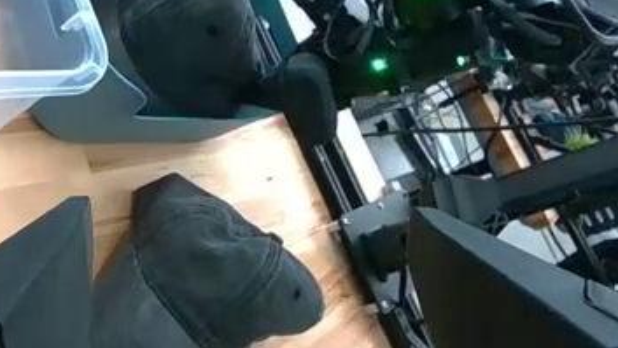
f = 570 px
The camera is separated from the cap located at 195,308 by 43.8 centimetres.
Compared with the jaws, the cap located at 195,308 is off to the left.
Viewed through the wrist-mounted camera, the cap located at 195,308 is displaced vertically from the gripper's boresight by 21.8 centimetres down.
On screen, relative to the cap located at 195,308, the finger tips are higher.
